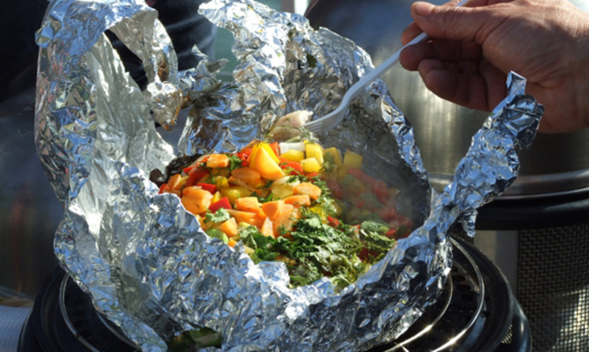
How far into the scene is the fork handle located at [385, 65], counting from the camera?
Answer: around 774 mm
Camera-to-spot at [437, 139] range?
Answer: around 801 mm
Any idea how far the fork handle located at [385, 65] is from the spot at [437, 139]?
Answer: around 79 mm
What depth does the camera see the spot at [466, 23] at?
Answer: around 741 mm
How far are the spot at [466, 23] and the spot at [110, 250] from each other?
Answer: around 321 mm
